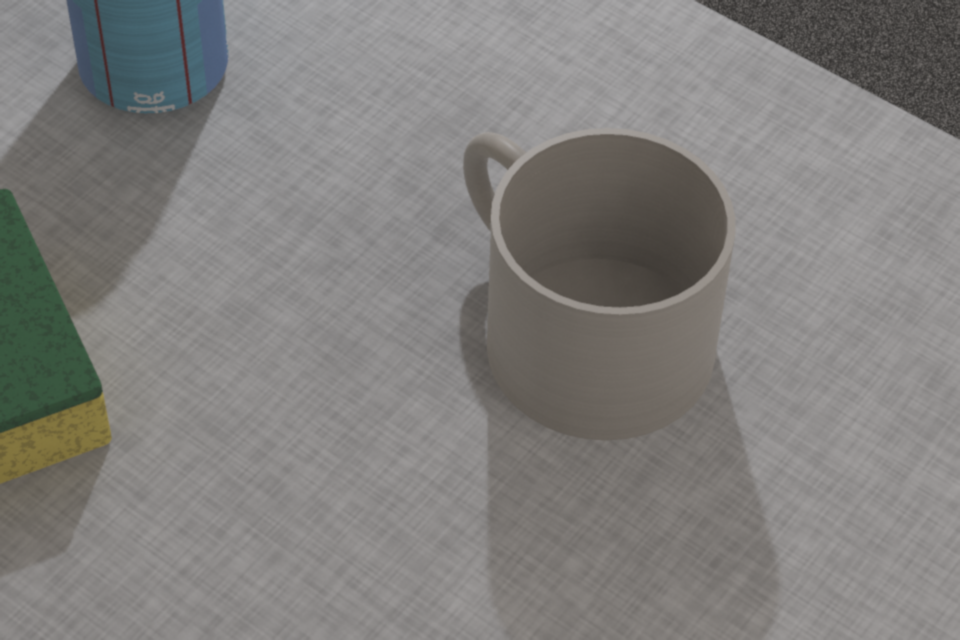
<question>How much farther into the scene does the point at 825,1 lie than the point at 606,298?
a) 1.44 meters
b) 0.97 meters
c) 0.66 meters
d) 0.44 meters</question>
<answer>a)</answer>
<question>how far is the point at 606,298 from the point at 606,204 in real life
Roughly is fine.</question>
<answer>0.04 meters</answer>
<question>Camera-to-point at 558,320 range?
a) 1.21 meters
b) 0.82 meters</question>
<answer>b)</answer>
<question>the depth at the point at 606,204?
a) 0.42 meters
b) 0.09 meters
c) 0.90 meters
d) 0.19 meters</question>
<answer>c)</answer>
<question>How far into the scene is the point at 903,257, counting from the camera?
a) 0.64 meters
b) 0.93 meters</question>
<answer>b)</answer>
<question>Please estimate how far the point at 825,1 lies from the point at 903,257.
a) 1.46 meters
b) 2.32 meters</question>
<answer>a)</answer>
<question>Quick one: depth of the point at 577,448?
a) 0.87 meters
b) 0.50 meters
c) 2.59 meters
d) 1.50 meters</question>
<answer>a)</answer>
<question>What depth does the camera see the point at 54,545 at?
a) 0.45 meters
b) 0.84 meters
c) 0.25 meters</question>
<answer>b)</answer>
